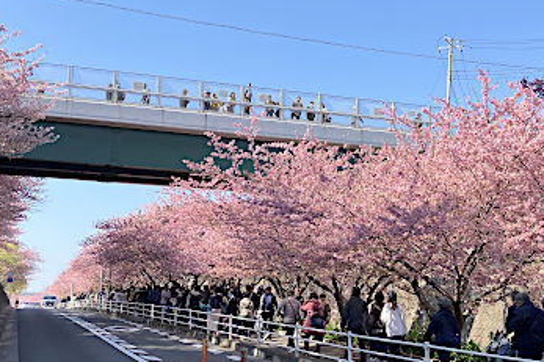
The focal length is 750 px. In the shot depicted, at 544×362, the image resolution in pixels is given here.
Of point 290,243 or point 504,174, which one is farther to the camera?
point 290,243

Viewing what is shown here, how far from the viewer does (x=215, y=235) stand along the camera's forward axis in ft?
106

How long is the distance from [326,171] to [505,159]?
32.7 ft

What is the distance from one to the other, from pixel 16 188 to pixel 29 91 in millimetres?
17294

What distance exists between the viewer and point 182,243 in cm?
4095

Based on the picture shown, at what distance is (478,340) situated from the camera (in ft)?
107

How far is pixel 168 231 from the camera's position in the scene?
4765 cm

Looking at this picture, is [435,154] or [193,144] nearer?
[435,154]

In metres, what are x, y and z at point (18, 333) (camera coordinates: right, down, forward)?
(-10.11, 6.08, 30.42)

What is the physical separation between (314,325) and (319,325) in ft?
0.44

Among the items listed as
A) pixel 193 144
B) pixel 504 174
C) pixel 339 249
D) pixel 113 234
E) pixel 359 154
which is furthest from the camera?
pixel 113 234

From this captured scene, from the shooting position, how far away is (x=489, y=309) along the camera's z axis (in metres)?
31.9

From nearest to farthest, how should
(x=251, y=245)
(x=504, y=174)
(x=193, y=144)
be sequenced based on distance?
(x=504, y=174) < (x=251, y=245) < (x=193, y=144)

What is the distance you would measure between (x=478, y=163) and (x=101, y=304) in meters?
54.9

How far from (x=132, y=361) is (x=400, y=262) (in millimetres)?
7246

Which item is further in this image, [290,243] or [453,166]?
[290,243]

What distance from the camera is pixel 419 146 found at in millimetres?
21903

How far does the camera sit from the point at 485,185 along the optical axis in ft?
56.9

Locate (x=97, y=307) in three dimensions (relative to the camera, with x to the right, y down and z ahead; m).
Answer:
(-16.17, 11.86, 70.73)

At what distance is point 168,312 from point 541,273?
24.2 m

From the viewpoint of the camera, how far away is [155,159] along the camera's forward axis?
3491cm

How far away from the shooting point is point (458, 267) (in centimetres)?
1713

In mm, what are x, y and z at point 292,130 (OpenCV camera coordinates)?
(982, -2363, 35681)
